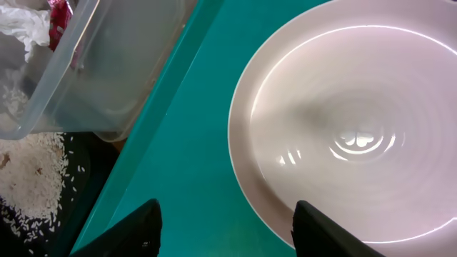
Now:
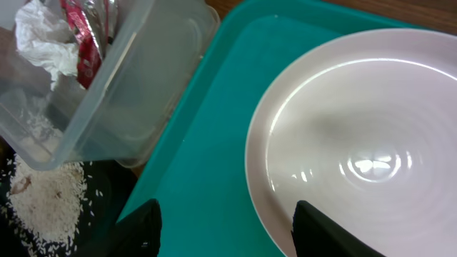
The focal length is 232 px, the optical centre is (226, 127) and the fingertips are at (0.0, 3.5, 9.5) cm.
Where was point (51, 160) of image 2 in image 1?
[18, 129]
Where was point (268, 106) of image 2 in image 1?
[251, 86]
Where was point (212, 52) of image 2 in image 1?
[194, 21]
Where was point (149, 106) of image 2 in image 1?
[129, 78]
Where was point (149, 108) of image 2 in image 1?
[129, 80]
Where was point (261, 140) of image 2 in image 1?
[244, 126]
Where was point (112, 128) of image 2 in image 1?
[87, 99]
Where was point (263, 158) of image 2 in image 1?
[248, 145]
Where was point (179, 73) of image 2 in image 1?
[160, 44]
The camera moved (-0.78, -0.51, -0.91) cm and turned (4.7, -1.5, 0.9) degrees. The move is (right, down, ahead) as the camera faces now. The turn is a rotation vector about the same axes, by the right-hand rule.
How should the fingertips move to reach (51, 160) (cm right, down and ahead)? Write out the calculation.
Match in image 1: (18, 129)
Lens distortion: small
Corrected for the turn = (18, 129) rotated by (-4.7, 1.5, -0.9) degrees = (28, 151)
Shift in x = 28 - 51 = -23 px
Pixels from centre = 28 - 226 = -198 px
Depth = (focal length * move right - pixels from centre * move ahead) / shift = (232 * (-0.78) - (-198) * (-0.91)) / (-23) = (-180.96 - 180.18) / (-23) = -361.14 / (-23) = 15.7 cm
Right of the camera: about -12.0 cm
Down from the camera: about 2.3 cm
Offset = (right, down, depth) - fingertips = (-12.0, 2.3, 15.7) - (0.0, 3.5, 9.5) = (-12.0, -1.2, 6.2) cm
Would the fingertips close on that exact spot? no
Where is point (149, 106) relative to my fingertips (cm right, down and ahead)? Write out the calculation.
Match in image 1: (129, 78)
Lens distortion: small
Corrected for the turn = (129, 78) rotated by (-4.7, 1.5, -0.9) degrees = (137, 99)
Shift in x = 137 - 149 = -12 px
Pixels from centre = 137 - 226 = -89 px
Depth = (focal length * move right - pixels from centre * move ahead) / shift = (232 * (-0.78) - (-89) * (-0.91)) / (-12) = (-180.96 - 80.99) / (-12) = -261.95 / (-12) = 21.8 cm
Right of the camera = (x - centre x) * depth / focal length = (149 - 226) * 21.8 / 232 = -7.2 cm
Down from the camera = (y - centre y) * depth / focal length = (106 - 127) * 21.8 / 232 = -2.0 cm
Offset = (right, down, depth) - fingertips = (-7.2, -2.0, 21.8) - (0.0, 3.5, 9.5) = (-7.2, -5.5, 12.3) cm
Would the fingertips close on that exact spot? no
